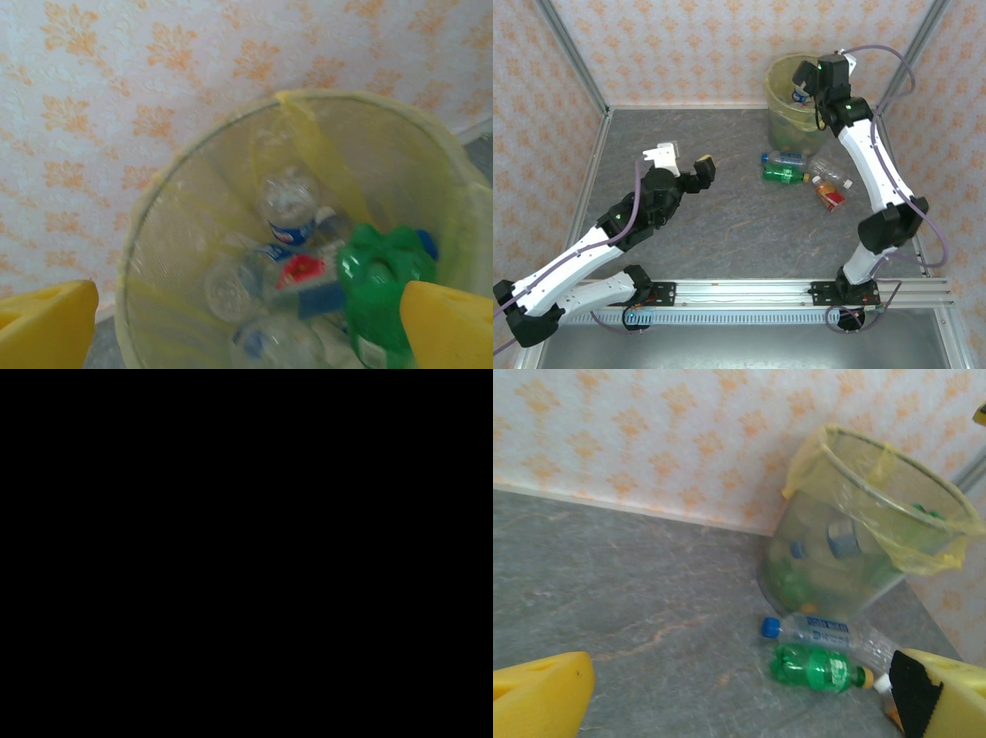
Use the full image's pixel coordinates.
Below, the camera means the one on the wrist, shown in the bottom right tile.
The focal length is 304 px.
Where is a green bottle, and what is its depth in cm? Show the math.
Location: (817, 667)
Endpoints: (773, 659), (866, 678)
Size in the image = √((866 - 773)² + (678 - 659)²) = 95 px
Real size ≈ 14.7 cm
Depth = focal length × real size / size in the image = 304 × 14.7 / 95 = 47.0 cm
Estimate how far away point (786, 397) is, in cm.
54.7
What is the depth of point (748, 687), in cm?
43.3
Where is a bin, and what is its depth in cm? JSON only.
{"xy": [801, 542], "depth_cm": 47.6}
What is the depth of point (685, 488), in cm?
64.0
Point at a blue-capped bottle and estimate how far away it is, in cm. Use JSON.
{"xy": [812, 632], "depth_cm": 47.4}
